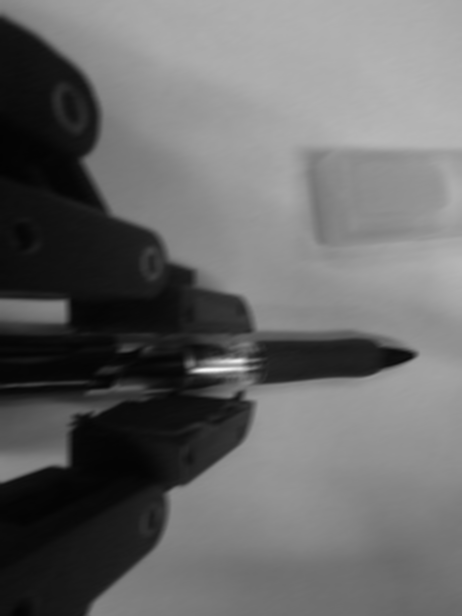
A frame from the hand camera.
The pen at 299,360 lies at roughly 10.2 cm from the camera.
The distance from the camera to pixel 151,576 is 10.4 cm.
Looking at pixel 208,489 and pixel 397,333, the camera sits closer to pixel 208,489.
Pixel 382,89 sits 13.9 cm from the camera.
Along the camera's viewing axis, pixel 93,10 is 10.7 cm out.
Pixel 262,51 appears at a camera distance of 12.4 cm.
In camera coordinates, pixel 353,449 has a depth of 12.8 cm.
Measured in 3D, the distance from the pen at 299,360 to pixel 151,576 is 6.8 cm.
